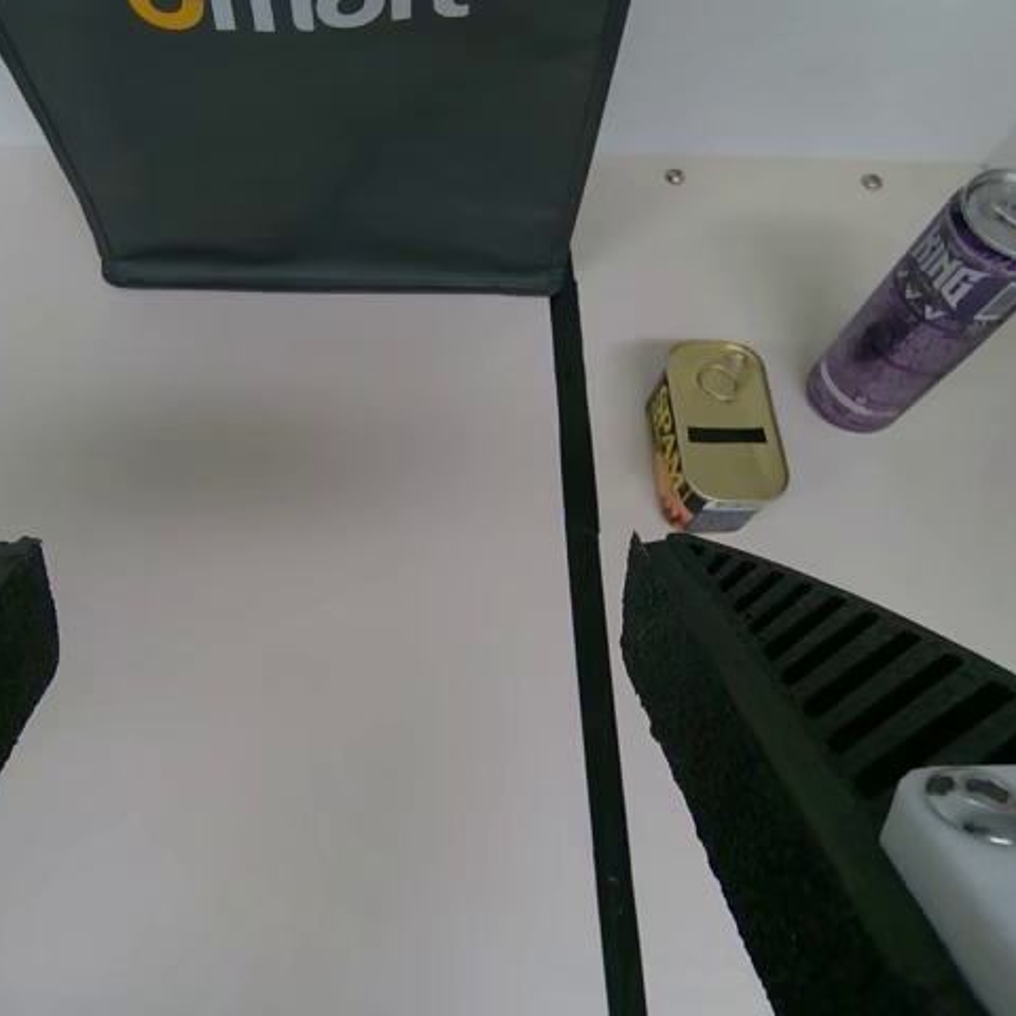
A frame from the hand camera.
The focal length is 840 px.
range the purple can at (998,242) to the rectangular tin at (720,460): 15.3 cm
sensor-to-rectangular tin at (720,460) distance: 43.9 cm
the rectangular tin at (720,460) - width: 6.4 cm
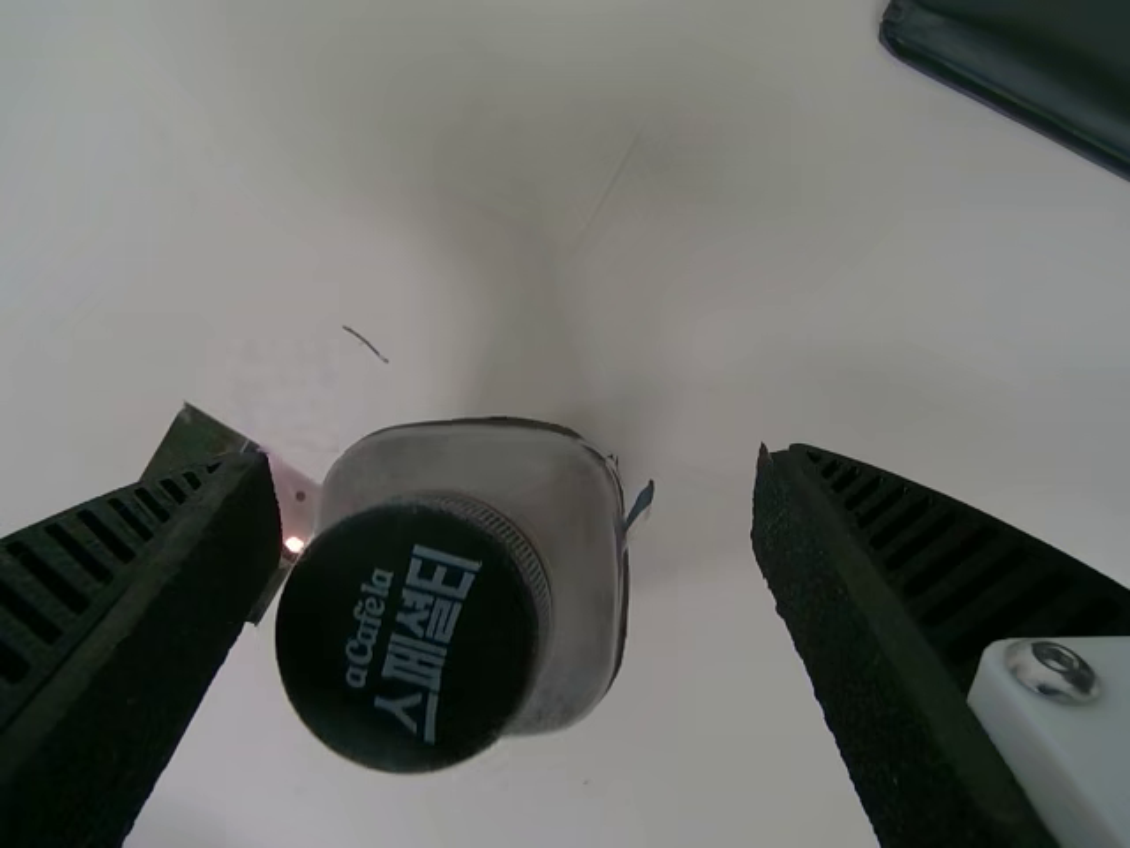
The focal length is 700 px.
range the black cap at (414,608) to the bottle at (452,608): 0.5 cm
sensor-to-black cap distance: 9.5 cm
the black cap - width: 3.7 cm
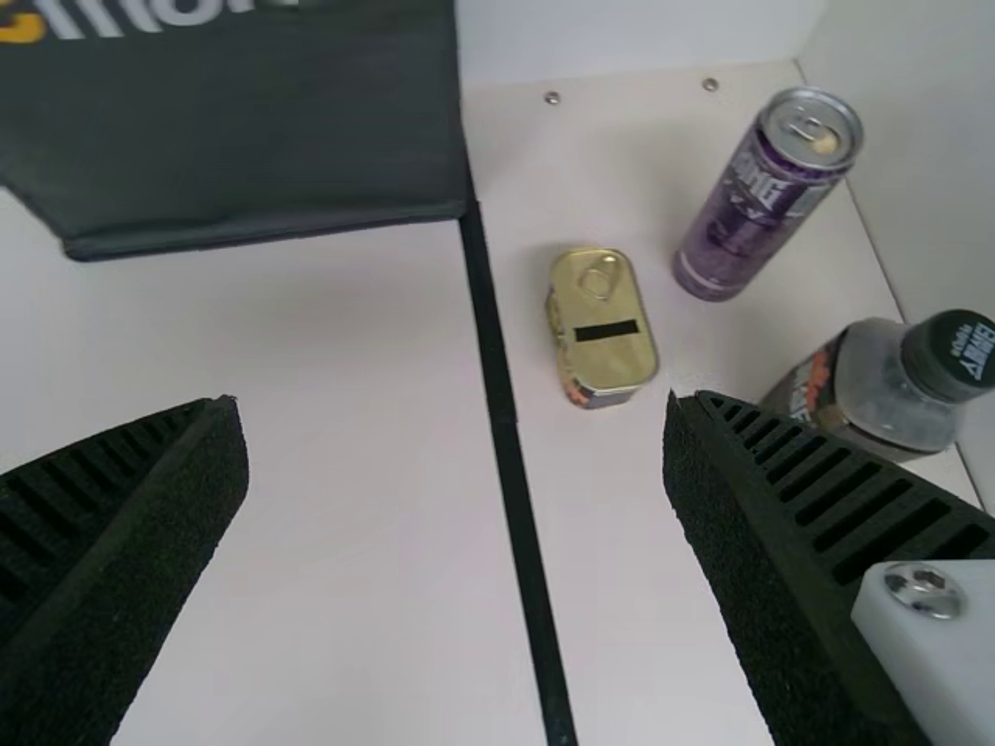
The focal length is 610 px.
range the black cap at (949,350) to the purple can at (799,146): 12.9 cm
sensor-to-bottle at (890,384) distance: 29.2 cm
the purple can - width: 5.4 cm
